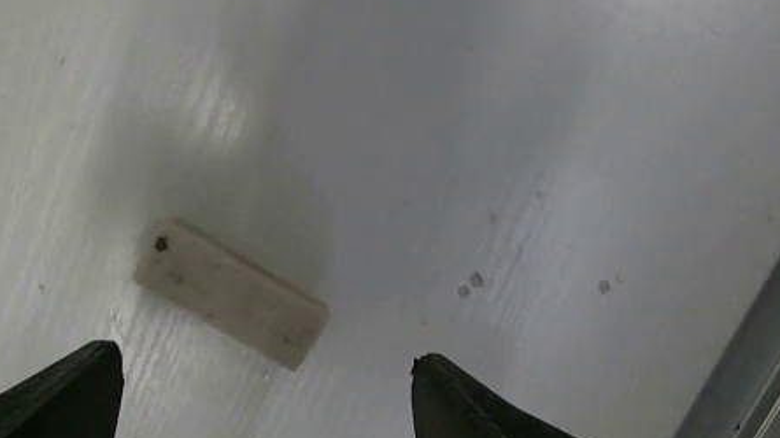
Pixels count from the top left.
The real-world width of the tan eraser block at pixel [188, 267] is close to 2 centimeters.
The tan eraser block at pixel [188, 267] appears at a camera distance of 19 centimeters.
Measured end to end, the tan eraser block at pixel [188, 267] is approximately 5 centimeters.
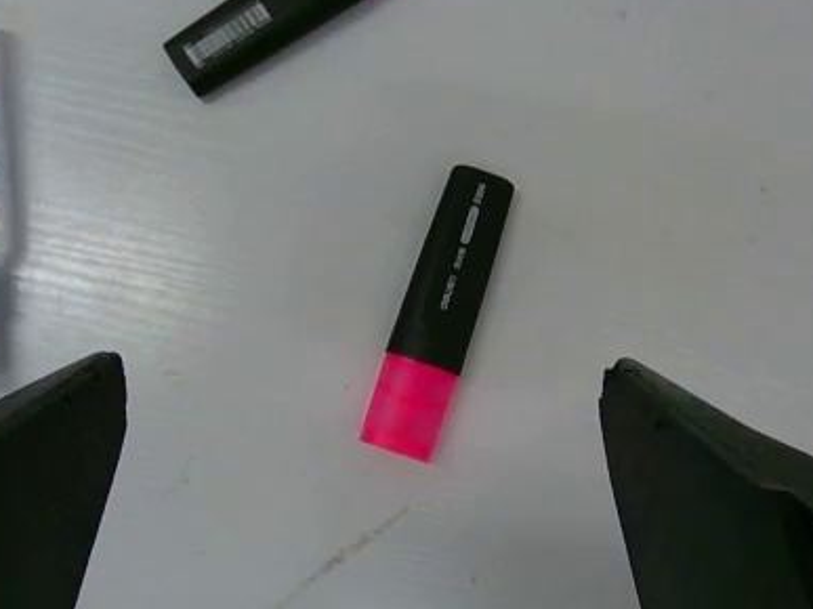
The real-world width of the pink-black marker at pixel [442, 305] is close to 3 centimeters.
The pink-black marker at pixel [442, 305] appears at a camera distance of 29 centimeters.
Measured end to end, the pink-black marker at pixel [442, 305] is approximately 10 centimeters.
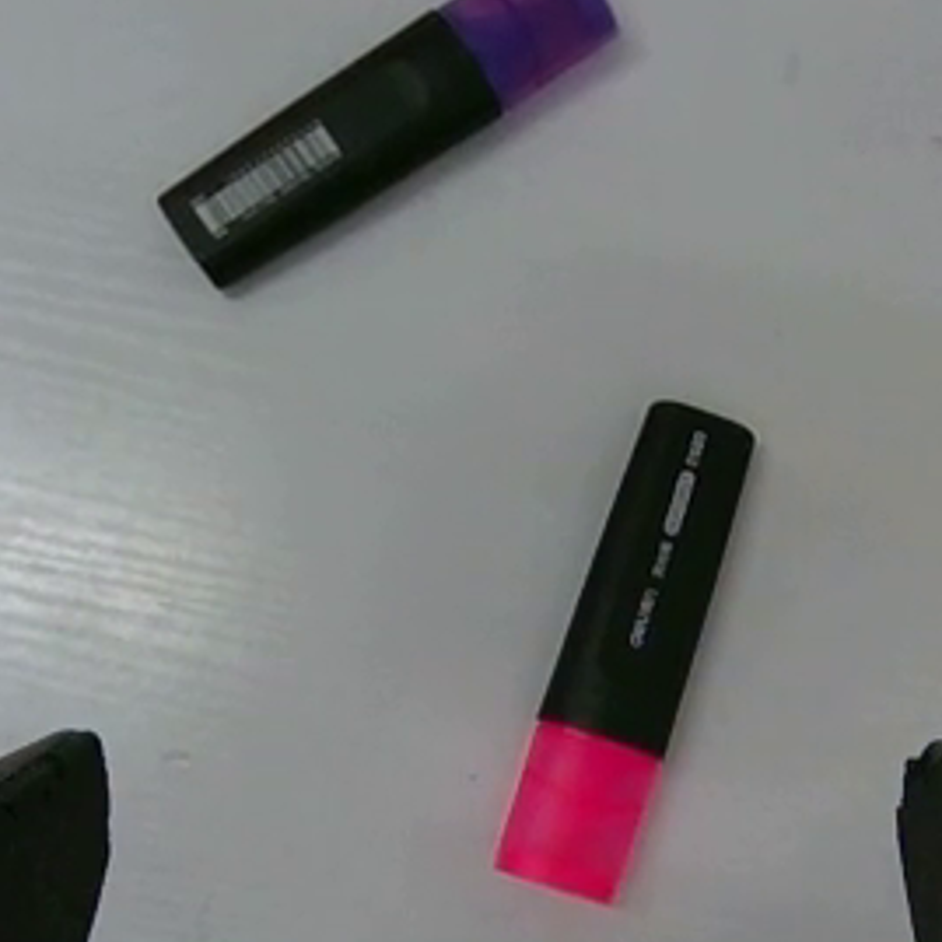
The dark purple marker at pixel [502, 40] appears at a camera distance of 29 centimeters.
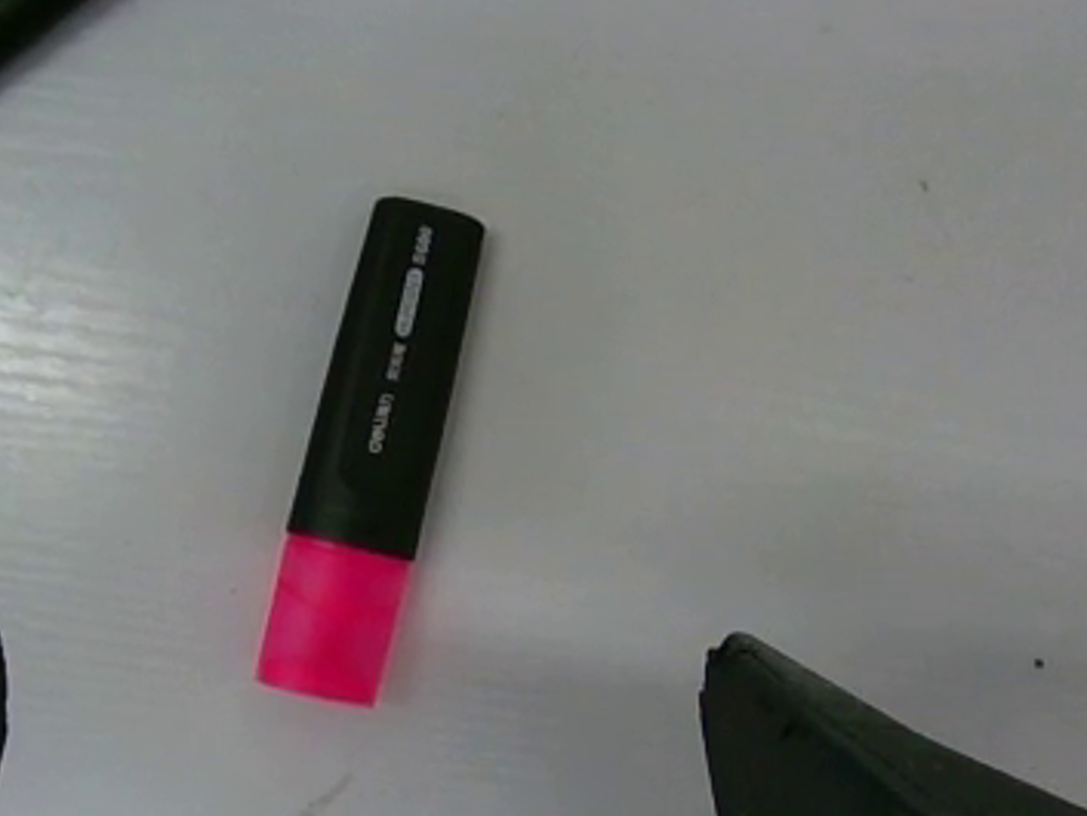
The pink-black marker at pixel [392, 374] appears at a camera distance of 25 centimeters.
